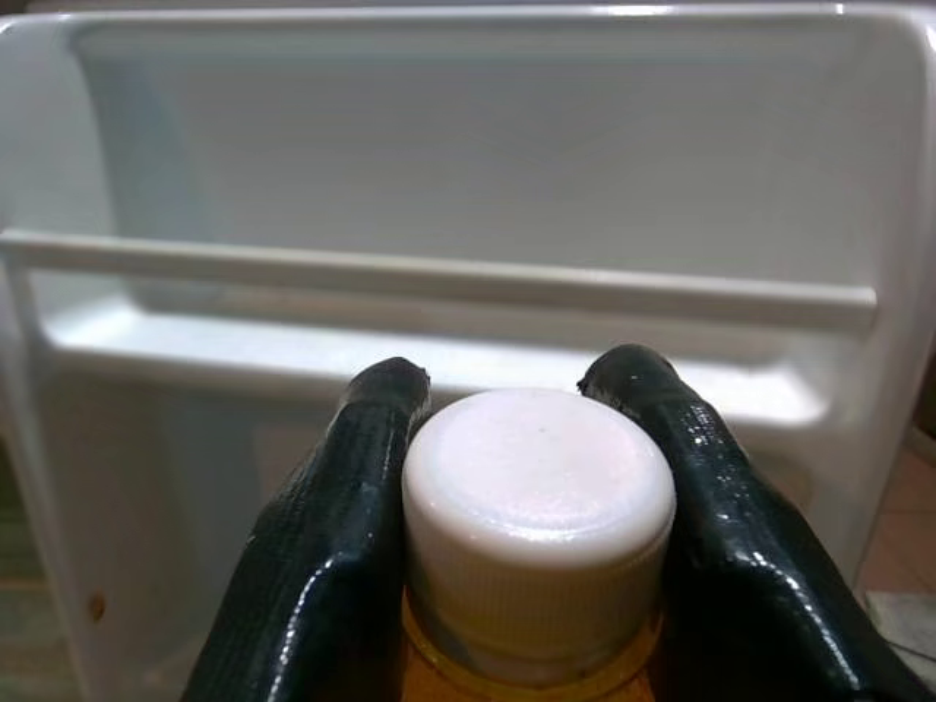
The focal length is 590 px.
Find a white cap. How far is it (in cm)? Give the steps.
Location: (541, 497)
Edge pixels: (408, 537), (667, 537)
Size in pixels = 667 - 408 = 259 px
True size ≈ 2.6 cm
Distance = focal length · true size / size in pixels = 590 · 2.6 / 259 = 5.9 cm
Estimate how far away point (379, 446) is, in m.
0.069
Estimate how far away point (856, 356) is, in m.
0.188
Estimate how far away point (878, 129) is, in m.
0.188
